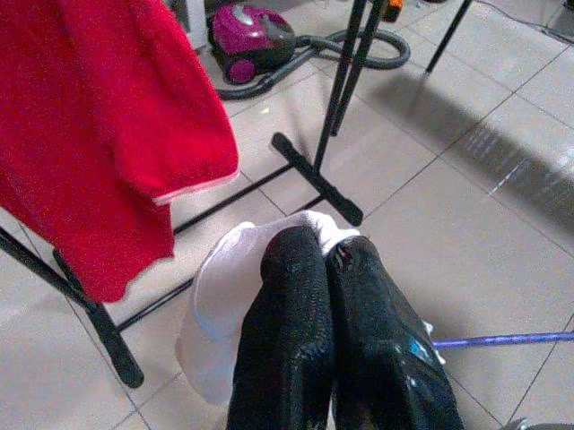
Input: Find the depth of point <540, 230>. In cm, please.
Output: That's 106.5 cm.
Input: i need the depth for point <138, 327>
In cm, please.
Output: Point <138, 327> sits about 79.1 cm away.
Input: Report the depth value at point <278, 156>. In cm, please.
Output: Depth: 108.3 cm.
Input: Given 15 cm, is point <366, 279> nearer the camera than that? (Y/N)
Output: Y
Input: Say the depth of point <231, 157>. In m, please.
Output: Around 0.401 m.
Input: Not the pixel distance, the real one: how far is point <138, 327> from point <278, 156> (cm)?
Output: Around 58.8 cm, point to point.
